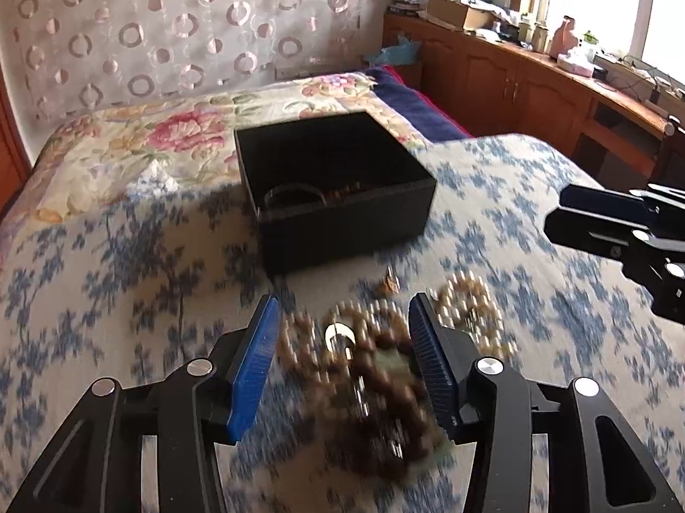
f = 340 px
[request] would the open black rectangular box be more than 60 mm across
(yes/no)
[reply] yes
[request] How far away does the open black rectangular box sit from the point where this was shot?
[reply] 208 mm
